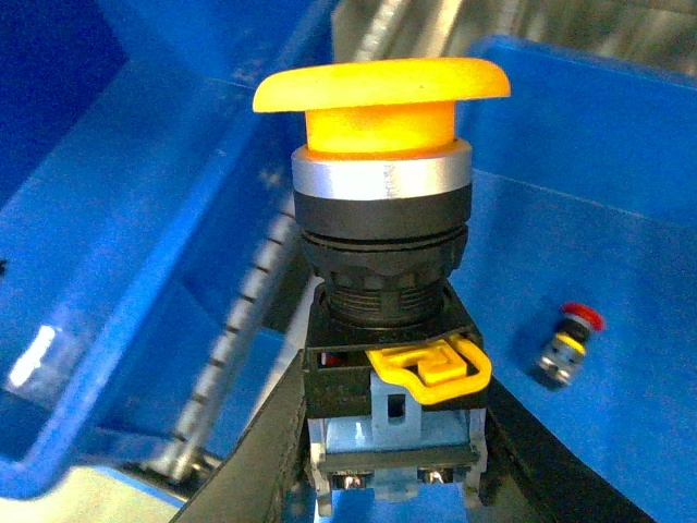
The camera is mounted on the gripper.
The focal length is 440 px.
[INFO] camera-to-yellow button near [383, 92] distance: 0.057 m
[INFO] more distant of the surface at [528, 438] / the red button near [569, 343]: the red button near [569, 343]
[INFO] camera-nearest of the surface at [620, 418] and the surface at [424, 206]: the surface at [424, 206]
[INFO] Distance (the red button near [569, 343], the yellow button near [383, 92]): 0.353 m
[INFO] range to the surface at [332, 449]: 0.072 m
